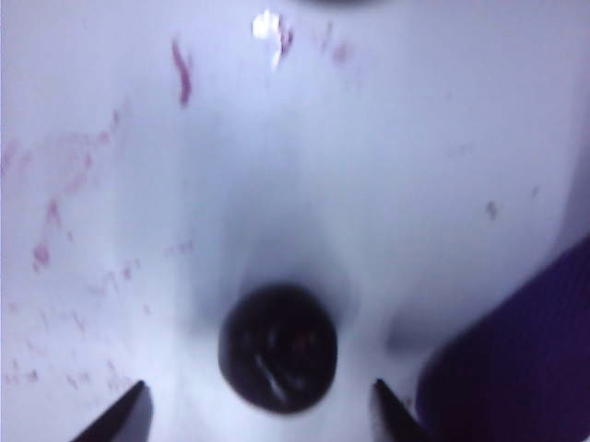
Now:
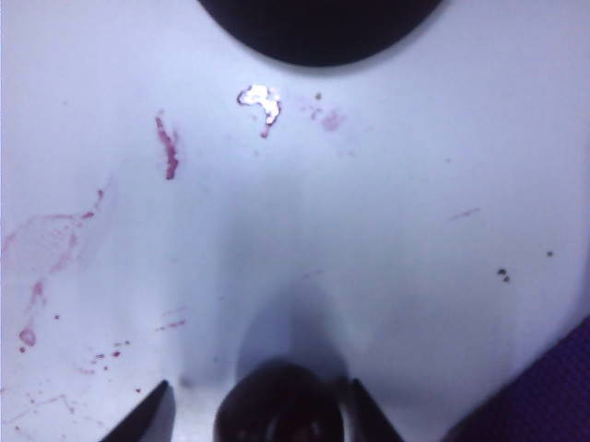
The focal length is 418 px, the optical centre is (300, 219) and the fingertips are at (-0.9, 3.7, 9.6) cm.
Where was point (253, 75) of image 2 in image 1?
[267, 2]
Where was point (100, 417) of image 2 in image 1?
[109, 336]
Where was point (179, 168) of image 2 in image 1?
[192, 95]
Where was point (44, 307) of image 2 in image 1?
[58, 225]
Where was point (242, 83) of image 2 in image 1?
[256, 10]
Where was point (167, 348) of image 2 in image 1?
[175, 272]
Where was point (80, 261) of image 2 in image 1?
[94, 183]
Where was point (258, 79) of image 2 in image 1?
[272, 7]
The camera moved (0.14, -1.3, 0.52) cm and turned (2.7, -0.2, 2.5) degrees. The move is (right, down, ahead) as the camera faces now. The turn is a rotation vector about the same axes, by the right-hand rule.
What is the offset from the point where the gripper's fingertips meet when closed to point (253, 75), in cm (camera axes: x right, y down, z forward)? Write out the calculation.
Same point in image 1: (267, 2)
Lens distortion: small
Corrected for the turn = (267, 2) rotated by (-2.7, 0.2, -2.5) degrees = (260, 28)
Disparity in y = 28 - 75 = -47 px
Pixels from centre = 28 - 219 = -191 px
Depth = (focal length * move down - pixels from centre * move ahead) / disparity = (418 * (-1.3) - (-191) * 0.52) / (-47) = (-543.4 - (-99.32)) / (-47) = -444.08 / (-47) = 9.4 cm
Right of the camera = (x - centre x) * depth / focal length = (253 - 300) * 9.4 / 418 = -1.1 cm
Down from the camera = (y - centre y) * depth / focal length = (75 - 219) * 9.4 / 418 = -3.2 cm
Offset = (right, down, depth) - fingertips = (-1.1, -3.2, 9.4) - (-0.9, 3.7, 9.6) = (-0.2, -6.9, -0.2) cm
Between the fingers? no
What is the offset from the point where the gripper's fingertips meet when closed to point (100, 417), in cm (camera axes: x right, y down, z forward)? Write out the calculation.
Same point in image 1: (109, 336)
Lens distortion: small
Corrected for the turn = (109, 336) rotated by (-2.7, 0.2, -2.5) degrees = (114, 366)
Disparity in y = 366 - 417 = -51 px
Pixels from centre = 366 - 219 = 147 px
Depth = (focal length * move down - pixels from centre * move ahead) / disparity = (418 * (-1.3) - 147 * 0.52) / (-51) = (-543.4 - 76.44) / (-51) = -619.84 / (-51) = 12.2 cm
Right of the camera = (x - centre x) * depth / focal length = (100 - 300) * 12.2 / 418 = -5.8 cm
Down from the camera = (y - centre y) * depth / focal length = (417 - 219) * 12.2 / 418 = 5.8 cm
Offset = (right, down, depth) - fingertips = (-5.8, 5.8, 12.2) - (-0.9, 3.7, 9.6) = (-4.9, 2.1, 2.6) cm
Between the fingers? no
